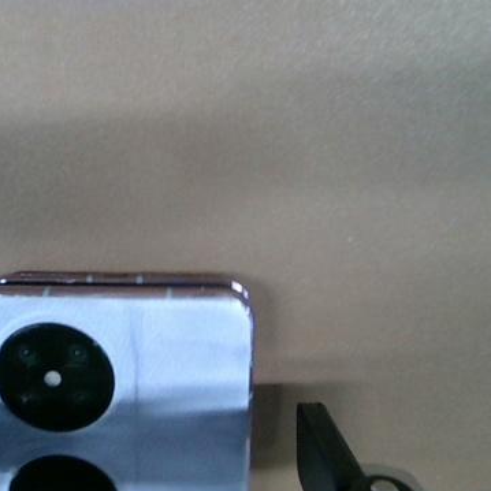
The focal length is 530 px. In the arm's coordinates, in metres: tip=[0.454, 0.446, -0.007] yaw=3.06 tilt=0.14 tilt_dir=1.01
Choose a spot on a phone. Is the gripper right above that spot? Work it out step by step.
Phone: pixel (112, 419)
Going straight down, the gripper lands at: (142, 413)
Gap right in the image: about -0.005 m
Gap up in the image: about 0.013 m
Image right, in the arm's axes = (cos(yaw), sin(yaw)) = (cos(3.06), sin(3.06)) = (-0.997, 0.082)
Image up, in the arm's axes = (-sin(yaw), cos(yaw)) = (-0.082, -0.997)
Move = gap right * image right + gap up * image up = -0.005 * (-0.997, 0.082) + 0.013 * (-0.082, -0.997) = (0.004, -0.013) m
New position = tip + move = (0.454, 0.446) + (0.004, -0.013) = (0.458, 0.433) m
Length of the move = sqrt(0.004^2 + (-0.013)^2) = 0.014 m
Lined up (within 0.02 m)? 0.014 < 0.02, so yes
